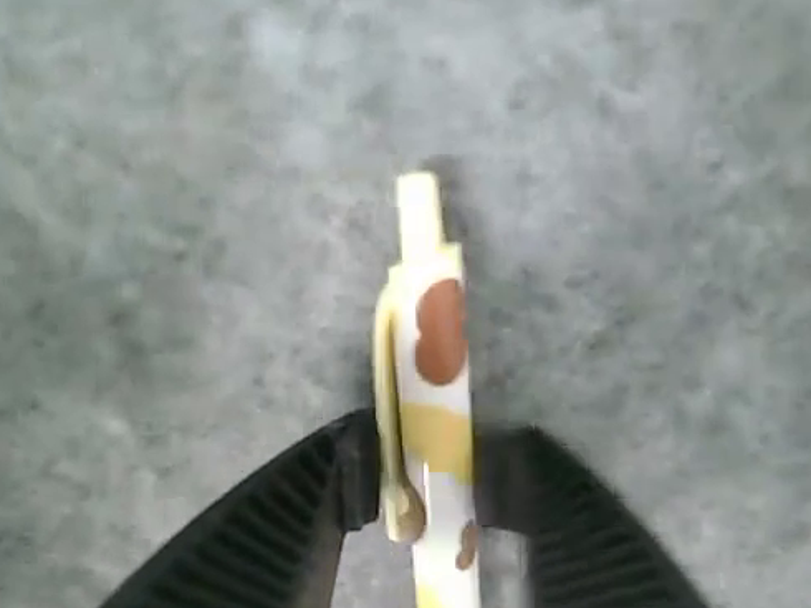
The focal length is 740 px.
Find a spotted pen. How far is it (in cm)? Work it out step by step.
Location: (432, 338)
Edges: (382, 445), (470, 440)
Size in the image = sqrt((470 - 382)^2 + (445 - 440)^2) = 88 px
Physical size ≈ 1.4 cm
Distance from the camera = focal length * physical size / size in the image = 740 * 1.4 / 88 = 11.8 cm
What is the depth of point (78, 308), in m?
0.117
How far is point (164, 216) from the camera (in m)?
0.113
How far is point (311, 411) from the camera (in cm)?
12.3
